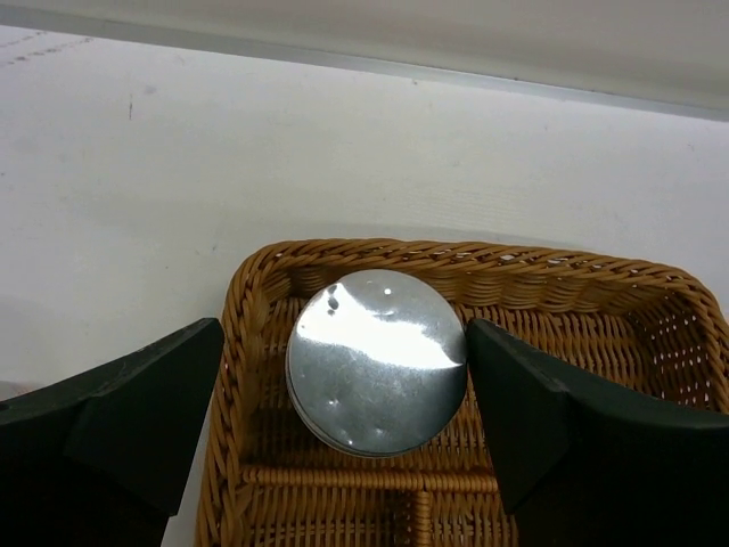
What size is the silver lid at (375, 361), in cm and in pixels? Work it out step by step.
True size ~ 5.6 cm
Edges: (375, 270), (375, 456)
Apparent size = 456 - 270 = 186 px
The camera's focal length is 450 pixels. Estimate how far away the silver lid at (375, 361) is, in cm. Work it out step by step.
Distance = focal length * true size / apparent size = 450 * 5.6 / 186 = 13.5 cm
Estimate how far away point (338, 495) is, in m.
0.259
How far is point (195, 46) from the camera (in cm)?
36.8
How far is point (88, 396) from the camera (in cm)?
8.2
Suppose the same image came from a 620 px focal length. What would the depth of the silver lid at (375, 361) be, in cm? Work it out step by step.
Distance = focal length * true size / apparent size = 620 * 5.6 / 186 = 18.7 cm
